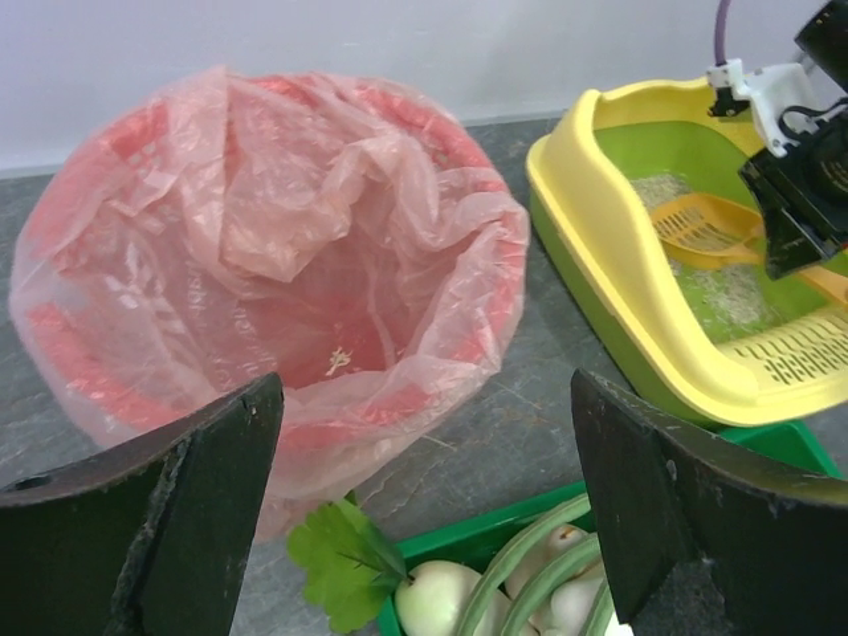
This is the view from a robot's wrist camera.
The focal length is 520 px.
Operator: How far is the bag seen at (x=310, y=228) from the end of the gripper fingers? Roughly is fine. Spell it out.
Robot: eight inches
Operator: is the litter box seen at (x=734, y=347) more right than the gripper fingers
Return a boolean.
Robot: true
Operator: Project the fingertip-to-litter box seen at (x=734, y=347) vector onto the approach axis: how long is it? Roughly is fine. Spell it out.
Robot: seven inches
